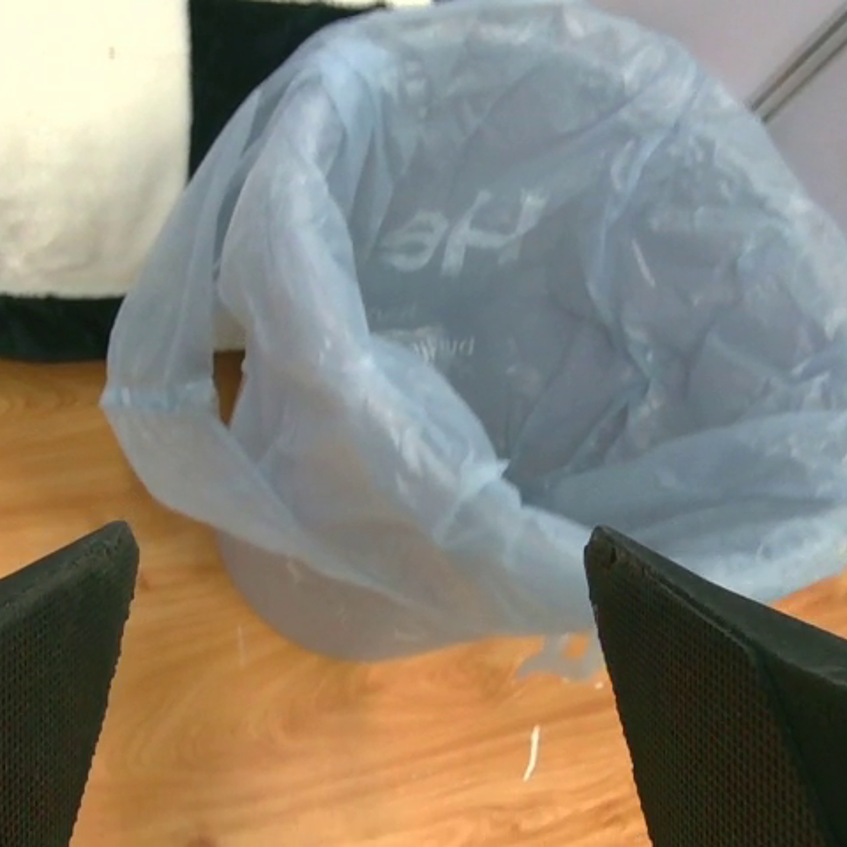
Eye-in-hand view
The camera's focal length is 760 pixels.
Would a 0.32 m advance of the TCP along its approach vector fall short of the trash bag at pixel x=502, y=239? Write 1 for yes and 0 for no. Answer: 0
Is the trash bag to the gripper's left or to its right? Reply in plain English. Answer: It's right for the trash bag.
